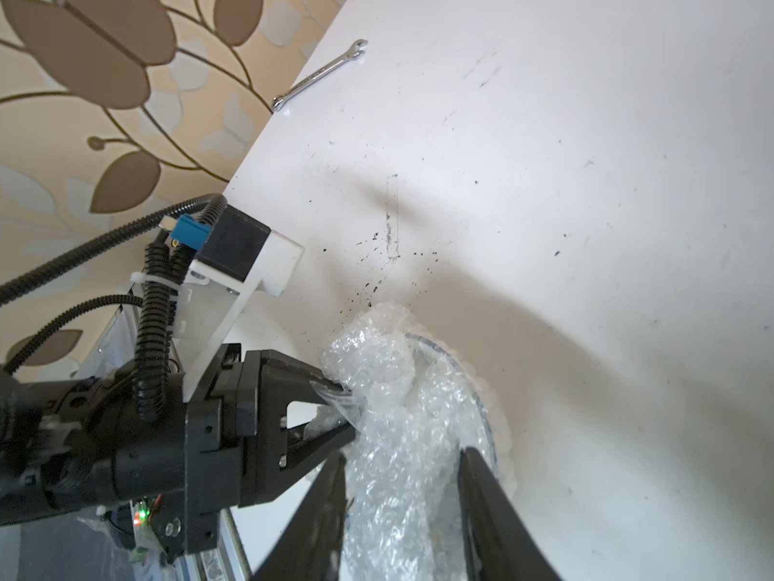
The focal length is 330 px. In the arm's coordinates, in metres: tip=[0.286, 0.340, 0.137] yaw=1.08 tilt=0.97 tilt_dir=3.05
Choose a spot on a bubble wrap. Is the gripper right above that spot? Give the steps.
Bubble wrap: at (420, 408)
Where the gripper would land: (498, 453)
Error right in the picture ~ -0.023 m
Error up in the picture ~ 0.020 m
Picture right, in the arm's axes = (cos(yaw), sin(yaw)) = (cos(1.08), sin(1.08)) = (0.471, 0.882)
Picture up, in the arm's axes = (-sin(yaw), cos(yaw)) = (-0.882, 0.471)
Move = error right * picture right + error up * picture up = -0.023 * (0.471, 0.882) + 0.020 * (-0.882, 0.471) = (-0.028, -0.011) m
Goal = tip + move = (0.286, 0.340) + (-0.028, -0.011) = (0.258, 0.329) m
Length of the move = sqrt((-0.028)**2 + (-0.011)**2) = 0.030 m
Lined up (within 0.02 m)? 0.030 >= 0.02, so no
